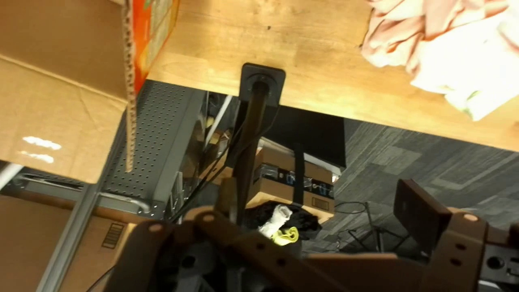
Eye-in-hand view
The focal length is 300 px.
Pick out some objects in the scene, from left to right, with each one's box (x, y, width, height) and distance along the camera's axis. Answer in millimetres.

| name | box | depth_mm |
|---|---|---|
| taped cardboard box | [0, 0, 179, 183] | 349 |
| gray metal shelf | [19, 80, 187, 139] | 1245 |
| black fabric | [244, 201, 78, 39] | 1216 |
| taped cardboard box | [247, 148, 88, 75] | 1198 |
| white cloth | [258, 205, 34, 33] | 1130 |
| yellow cloth | [271, 227, 28, 19] | 1236 |
| black fabric | [293, 143, 12, 64] | 1166 |
| black tripod | [344, 202, 66, 51] | 2788 |
| pink cloth | [361, 0, 158, 108] | 338 |

